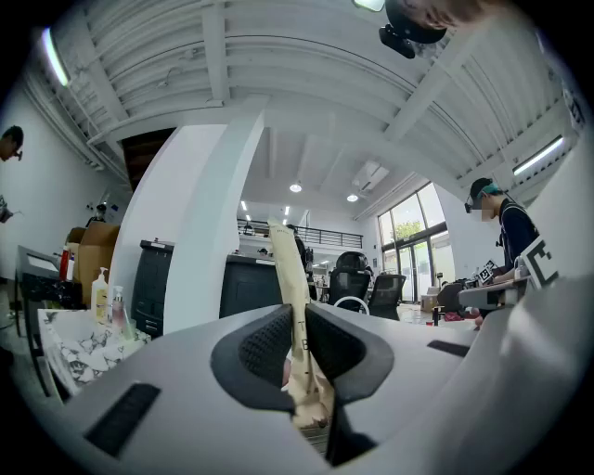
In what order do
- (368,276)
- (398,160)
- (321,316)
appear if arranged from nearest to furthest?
(321,316), (368,276), (398,160)

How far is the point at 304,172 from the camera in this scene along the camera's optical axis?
17.993 feet

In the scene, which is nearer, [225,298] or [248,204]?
[225,298]

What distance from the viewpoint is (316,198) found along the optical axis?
6.498 metres

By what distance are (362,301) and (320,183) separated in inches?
233.66

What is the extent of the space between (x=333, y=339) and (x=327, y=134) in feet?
5.417

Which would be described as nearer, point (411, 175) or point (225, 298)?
point (225, 298)

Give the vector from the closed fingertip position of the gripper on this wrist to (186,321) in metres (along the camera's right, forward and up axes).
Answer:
(-0.511, 0.366, -0.330)

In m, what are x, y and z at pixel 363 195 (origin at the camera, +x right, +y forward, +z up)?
(2.992, 5.836, 1.902)

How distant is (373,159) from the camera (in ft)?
13.860

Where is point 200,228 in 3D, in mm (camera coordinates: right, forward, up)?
(-473, 601, 42)

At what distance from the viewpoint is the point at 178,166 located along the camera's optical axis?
114.8 cm

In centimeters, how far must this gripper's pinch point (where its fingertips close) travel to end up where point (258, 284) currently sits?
86.1

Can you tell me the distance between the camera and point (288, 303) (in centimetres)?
10.1

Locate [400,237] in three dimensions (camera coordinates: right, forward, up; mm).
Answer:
(4249, 4990, -31)

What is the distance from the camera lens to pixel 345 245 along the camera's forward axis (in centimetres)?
679.3

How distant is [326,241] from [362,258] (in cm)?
557.3

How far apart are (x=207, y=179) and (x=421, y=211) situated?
6.103m

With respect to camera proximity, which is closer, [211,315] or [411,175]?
[211,315]

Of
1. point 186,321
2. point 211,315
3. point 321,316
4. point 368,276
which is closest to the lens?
point 321,316

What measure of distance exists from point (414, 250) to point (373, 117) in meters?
5.231

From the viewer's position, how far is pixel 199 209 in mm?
622

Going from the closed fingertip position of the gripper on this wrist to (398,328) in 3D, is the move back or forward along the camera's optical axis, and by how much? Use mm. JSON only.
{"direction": "back", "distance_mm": 55}

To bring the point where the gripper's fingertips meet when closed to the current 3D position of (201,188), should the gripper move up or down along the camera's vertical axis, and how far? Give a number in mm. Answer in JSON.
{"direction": "up", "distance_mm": 318}

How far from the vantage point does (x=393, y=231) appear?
5.408m

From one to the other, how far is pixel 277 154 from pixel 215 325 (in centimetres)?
585.4

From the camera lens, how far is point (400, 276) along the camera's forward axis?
1.251 meters
